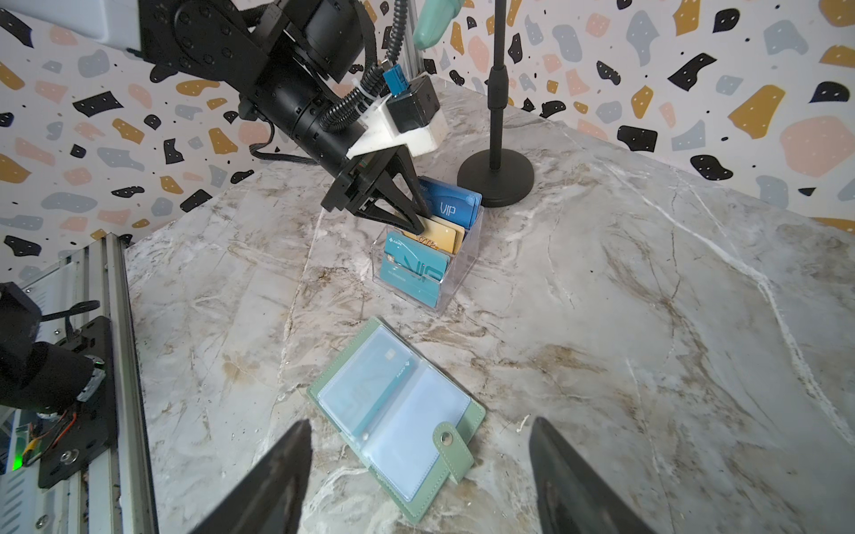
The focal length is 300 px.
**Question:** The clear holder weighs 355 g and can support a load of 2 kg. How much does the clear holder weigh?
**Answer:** The clear holder weighs 355 g.

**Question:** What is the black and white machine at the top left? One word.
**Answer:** Robot

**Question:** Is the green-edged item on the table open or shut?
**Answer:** It is lying open.

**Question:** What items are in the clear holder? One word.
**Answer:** Cards

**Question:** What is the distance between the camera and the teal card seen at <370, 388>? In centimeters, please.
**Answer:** From where the picture was taken, the teal card seen at <370, 388> is about 30 cm away.

